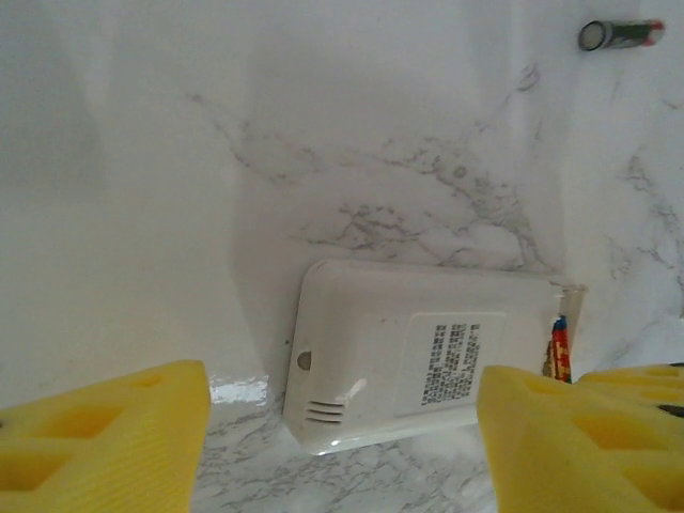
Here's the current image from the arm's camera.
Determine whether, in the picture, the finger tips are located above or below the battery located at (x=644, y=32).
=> Below.
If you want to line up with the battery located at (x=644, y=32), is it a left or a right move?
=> Right.
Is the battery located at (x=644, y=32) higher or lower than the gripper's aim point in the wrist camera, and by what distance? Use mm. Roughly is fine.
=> Up by 68 millimeters.
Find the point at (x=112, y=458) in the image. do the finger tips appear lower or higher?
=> Higher.
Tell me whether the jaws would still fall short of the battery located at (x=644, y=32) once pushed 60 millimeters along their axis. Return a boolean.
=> True
